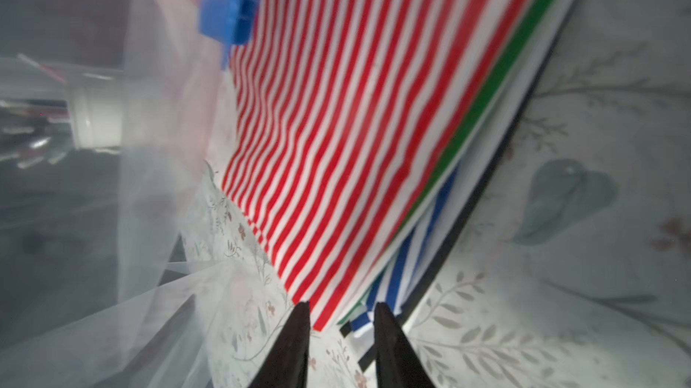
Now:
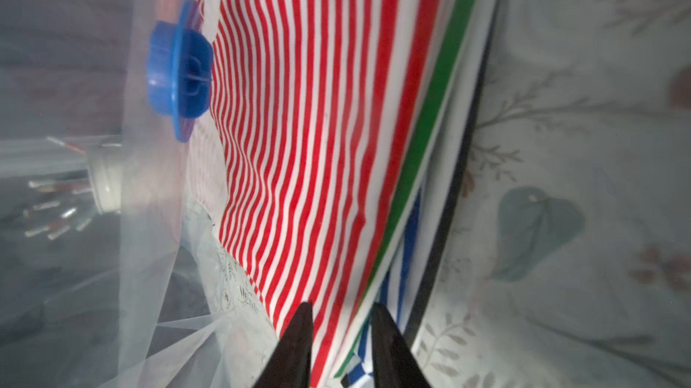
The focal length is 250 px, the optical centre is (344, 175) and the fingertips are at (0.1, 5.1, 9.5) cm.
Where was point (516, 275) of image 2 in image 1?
[537, 239]
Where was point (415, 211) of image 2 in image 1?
[454, 172]
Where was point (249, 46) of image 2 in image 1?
out of view
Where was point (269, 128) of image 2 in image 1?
[299, 74]
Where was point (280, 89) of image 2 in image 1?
[322, 33]
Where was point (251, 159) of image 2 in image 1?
[272, 106]
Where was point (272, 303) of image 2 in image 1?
[280, 252]
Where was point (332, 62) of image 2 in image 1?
[398, 7]
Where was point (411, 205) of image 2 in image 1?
[456, 163]
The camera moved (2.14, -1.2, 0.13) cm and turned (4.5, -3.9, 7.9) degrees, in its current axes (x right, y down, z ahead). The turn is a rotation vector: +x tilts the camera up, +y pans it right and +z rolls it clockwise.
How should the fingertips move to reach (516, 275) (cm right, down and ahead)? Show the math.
Match in image 1: (537, 239)
Lens distortion: small
Without the rotation = (537, 239) rotated by (-4.5, 3.9, -7.9) degrees = (579, 234)
Shift in x = 579 - 516 = 63 px
Pixels from centre = 579 - 344 = 235 px
Depth = (focal length * move right - pixels from centre * move ahead) / shift = (250 * 2.14 - 235 * 0.13) / 63 = (535 - 30.55) / 63 = 504.45 / 63 = 8.0 cm
Right of the camera ~ 5.5 cm
Down from the camera ~ 3.0 cm
Offset = (right, down, depth) - fingertips = (5.5, 3.0, 8.0) - (0.1, 5.1, 9.5) = (5.4, -2.1, -1.5) cm
Between the fingers? no
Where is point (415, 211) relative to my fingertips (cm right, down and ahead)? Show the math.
Match in image 1: (454, 172)
Lens distortion: small
Without the rotation = (454, 172) rotated by (-4.5, 3.9, -7.9) degrees = (475, 175)
Shift in x = 475 - 415 = 60 px
Pixels from centre = 475 - 344 = 131 px
Depth = (focal length * move right - pixels from centre * move ahead) / shift = (250 * 2.14 - 131 * 0.13) / 60 = (535 - 17.03) / 60 = 517.97 / 60 = 8.6 cm
Right of the camera = (x - centre x) * depth / focal length = (415 - 344) * 8.6 / 250 = 2.4 cm
Down from the camera = (y - centre y) * depth / focal length = (211 - 175) * 8.6 / 250 = 1.2 cm
Offset = (right, down, depth) - fingertips = (2.4, 1.2, 8.6) - (0.1, 5.1, 9.5) = (2.3, -3.9, -0.9) cm
Between the fingers? no
